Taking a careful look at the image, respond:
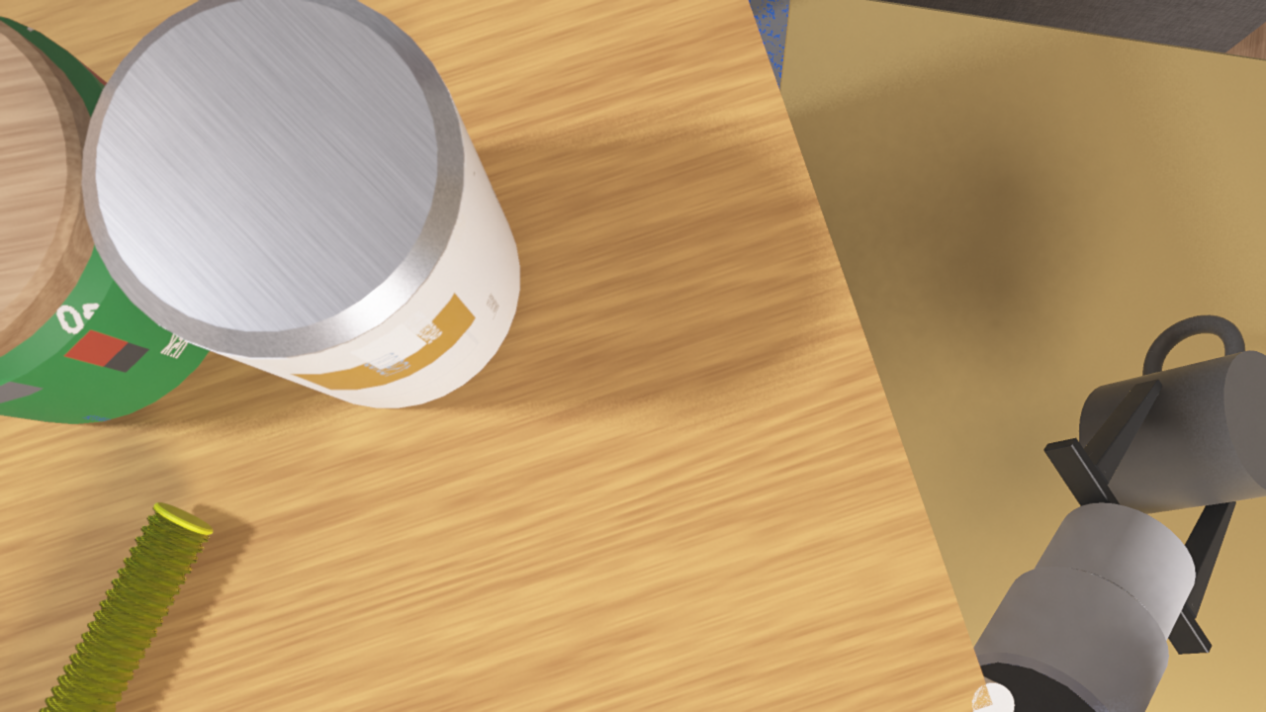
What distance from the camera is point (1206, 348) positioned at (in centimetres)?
83.9

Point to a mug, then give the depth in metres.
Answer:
(1191,425), 0.655 metres

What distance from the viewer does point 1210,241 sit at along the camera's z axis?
0.847 metres

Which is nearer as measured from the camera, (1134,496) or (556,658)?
(556,658)

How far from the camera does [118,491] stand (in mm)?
347

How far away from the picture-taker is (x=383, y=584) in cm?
34.4

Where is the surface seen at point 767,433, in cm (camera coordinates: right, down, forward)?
(3.4, 2.0, 34.8)

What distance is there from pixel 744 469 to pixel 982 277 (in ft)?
1.761

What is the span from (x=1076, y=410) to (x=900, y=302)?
0.411 ft

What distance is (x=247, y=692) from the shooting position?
0.342 m

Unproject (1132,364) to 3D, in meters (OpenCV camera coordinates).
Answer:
(0.306, 0.005, 0.838)

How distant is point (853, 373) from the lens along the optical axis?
13.79 inches

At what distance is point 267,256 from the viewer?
0.230 meters

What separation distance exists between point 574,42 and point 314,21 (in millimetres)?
134

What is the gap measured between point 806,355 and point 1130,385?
1.337 ft

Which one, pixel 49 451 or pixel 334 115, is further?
pixel 49 451

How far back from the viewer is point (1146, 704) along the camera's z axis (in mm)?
574

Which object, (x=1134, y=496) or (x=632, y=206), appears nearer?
(x=632, y=206)
